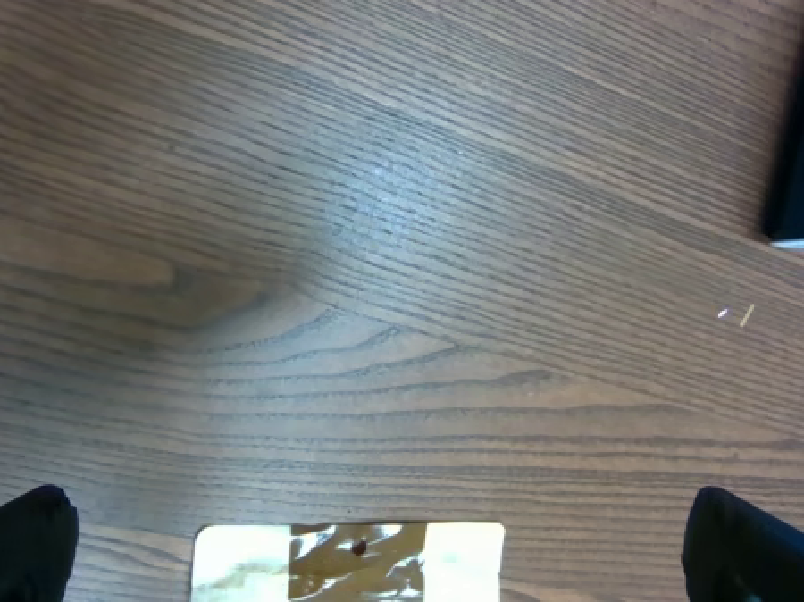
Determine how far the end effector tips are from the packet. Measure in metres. 0.228
